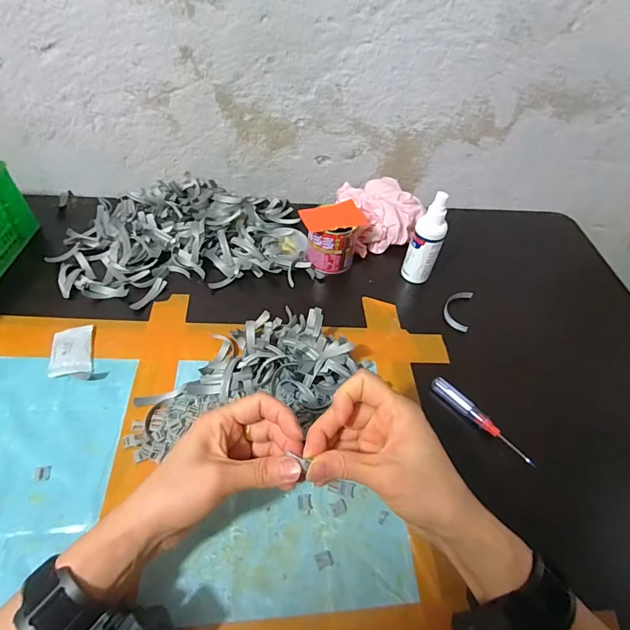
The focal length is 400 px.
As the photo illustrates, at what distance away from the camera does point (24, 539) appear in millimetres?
323

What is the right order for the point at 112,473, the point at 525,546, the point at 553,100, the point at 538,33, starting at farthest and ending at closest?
the point at 553,100, the point at 538,33, the point at 112,473, the point at 525,546

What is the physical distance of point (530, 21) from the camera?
0.491 meters

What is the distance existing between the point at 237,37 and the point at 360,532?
56.1 cm

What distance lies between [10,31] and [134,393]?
17.77 inches

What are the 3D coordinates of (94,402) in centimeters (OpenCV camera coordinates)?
(-22.3, 8.8, 40.5)

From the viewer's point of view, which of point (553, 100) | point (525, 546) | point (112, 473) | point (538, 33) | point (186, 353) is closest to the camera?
point (525, 546)

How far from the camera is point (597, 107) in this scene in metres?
0.577

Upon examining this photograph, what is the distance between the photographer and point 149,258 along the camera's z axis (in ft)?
1.763

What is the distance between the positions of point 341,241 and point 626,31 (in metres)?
0.445

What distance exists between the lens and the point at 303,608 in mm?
313

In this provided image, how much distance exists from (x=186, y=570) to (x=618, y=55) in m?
0.769

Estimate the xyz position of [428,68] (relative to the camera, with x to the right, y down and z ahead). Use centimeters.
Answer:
(14.8, -32.1, 52.3)

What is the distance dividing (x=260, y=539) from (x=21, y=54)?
24.22 inches

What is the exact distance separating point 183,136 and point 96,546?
518 millimetres

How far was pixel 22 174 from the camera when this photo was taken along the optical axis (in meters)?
0.608

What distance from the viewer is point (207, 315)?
498 mm

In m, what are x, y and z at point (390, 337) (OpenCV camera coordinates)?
(0.093, 0.028, 0.489)

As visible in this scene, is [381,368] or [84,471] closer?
[84,471]

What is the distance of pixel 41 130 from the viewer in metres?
0.562

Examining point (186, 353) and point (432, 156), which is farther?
point (432, 156)

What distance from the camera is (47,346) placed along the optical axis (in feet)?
1.457
